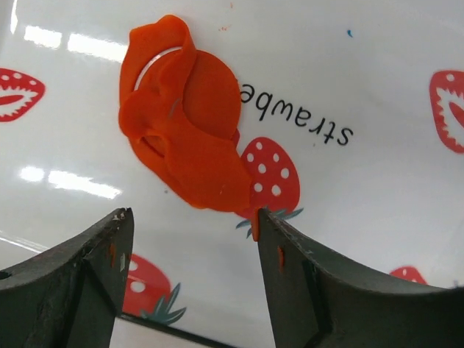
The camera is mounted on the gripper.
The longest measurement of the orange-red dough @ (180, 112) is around 4.5 in.
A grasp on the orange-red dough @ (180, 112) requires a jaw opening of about 2.9 in.
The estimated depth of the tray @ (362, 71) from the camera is 7.5 in.
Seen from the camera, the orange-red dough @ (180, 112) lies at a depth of 7.4 in.
